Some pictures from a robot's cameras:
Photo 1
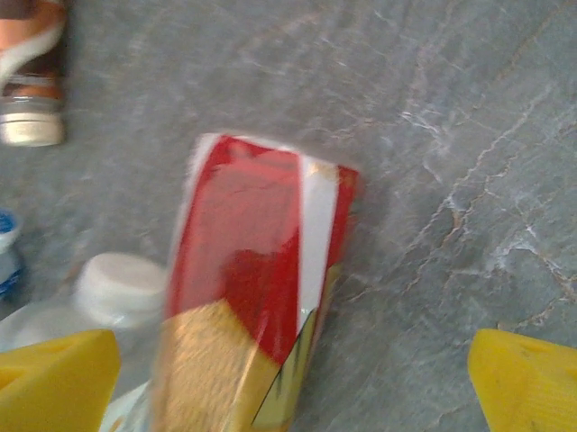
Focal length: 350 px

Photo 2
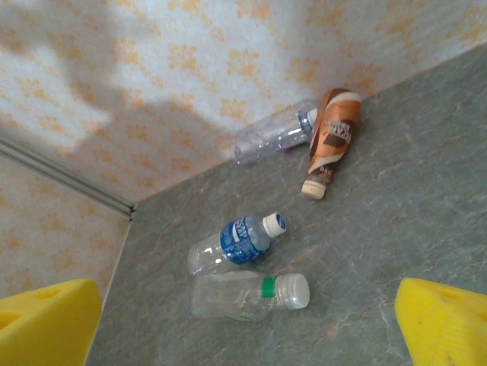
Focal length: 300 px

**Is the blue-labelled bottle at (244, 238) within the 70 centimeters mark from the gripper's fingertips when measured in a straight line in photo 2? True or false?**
true

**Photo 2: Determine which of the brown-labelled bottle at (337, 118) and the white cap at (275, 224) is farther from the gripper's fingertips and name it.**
brown-labelled bottle

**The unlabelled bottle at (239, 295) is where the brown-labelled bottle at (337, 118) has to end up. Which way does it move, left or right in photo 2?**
left

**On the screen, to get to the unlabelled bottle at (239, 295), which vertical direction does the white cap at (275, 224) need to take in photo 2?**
down

